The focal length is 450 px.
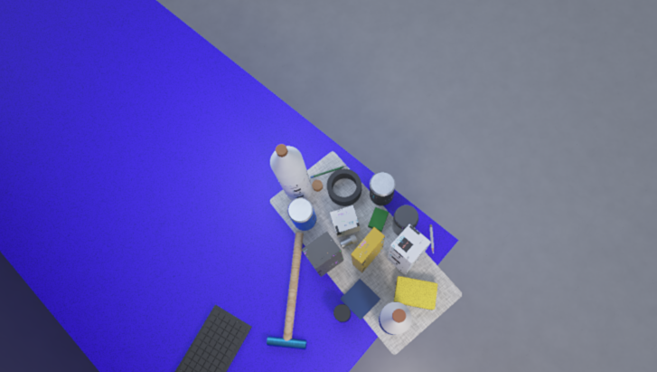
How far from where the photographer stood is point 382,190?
1283mm

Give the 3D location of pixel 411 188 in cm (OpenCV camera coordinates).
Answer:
(38.9, 1.3, 210.1)

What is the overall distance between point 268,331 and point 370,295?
313 mm

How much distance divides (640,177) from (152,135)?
81.65 inches

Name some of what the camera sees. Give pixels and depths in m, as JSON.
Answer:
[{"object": "sponge", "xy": [416, 292], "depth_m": 1.251}, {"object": "hammer", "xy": [291, 303], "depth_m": 1.283}, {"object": "box", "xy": [345, 221], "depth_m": 1.310}]

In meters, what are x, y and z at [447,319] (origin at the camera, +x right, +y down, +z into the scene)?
(0.507, 0.564, 1.901)

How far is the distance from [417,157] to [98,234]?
1398mm

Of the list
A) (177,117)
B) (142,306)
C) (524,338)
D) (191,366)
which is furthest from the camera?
(524,338)

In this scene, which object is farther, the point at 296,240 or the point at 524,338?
the point at 524,338

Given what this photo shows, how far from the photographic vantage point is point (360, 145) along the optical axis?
2.193m

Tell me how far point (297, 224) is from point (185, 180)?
0.434 m

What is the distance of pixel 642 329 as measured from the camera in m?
1.830

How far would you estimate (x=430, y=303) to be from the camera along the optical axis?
1.239 metres

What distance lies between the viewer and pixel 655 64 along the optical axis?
220.8 centimetres

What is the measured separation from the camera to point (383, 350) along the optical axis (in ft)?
6.167

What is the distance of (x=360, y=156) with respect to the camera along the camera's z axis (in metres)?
2.175

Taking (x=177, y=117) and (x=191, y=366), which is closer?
(x=191, y=366)

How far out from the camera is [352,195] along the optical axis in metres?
1.350
